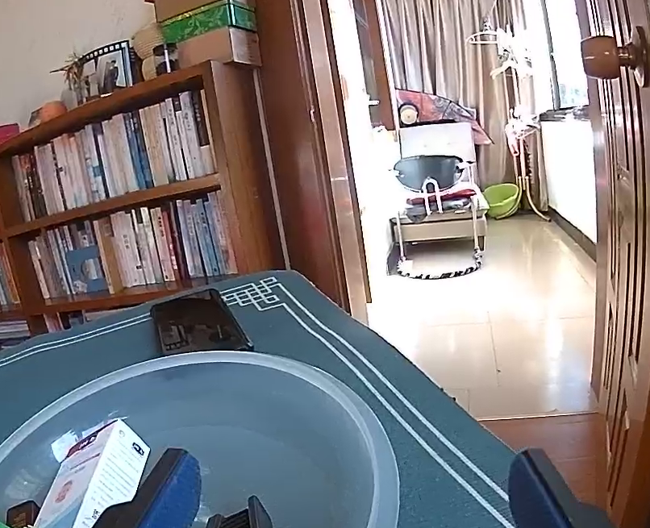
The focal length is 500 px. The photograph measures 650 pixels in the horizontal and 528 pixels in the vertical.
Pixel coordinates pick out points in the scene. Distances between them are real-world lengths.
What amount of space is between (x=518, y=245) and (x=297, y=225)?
2.495 m

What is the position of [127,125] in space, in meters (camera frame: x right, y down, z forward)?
(-0.508, -0.367, 1.178)

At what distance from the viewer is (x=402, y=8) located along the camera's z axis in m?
4.437

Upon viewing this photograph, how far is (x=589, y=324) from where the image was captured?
78.51 inches

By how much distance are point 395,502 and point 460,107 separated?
4.814 metres

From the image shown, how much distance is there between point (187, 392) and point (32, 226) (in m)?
1.309

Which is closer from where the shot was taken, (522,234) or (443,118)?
(522,234)

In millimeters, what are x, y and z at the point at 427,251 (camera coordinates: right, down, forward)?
(718, -96, 3443)

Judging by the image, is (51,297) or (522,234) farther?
(522,234)

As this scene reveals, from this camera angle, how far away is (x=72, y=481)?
19.4cm

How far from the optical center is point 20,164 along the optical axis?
129.8cm

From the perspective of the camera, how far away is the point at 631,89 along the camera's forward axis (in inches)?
21.37

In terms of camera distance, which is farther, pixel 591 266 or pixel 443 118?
pixel 443 118

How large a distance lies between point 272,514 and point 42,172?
1.409 meters

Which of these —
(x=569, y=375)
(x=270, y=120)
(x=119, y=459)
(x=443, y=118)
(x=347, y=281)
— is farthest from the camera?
(x=443, y=118)

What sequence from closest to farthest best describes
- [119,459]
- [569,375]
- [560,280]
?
[119,459] → [569,375] → [560,280]

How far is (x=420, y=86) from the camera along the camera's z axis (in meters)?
4.605

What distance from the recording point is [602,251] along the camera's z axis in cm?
117.7

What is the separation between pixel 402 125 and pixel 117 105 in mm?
3743

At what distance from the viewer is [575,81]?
124.14 inches

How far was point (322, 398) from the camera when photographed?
233 mm

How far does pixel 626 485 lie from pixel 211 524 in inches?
25.35

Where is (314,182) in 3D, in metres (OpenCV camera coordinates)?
(-0.027, -0.210, 1.271)
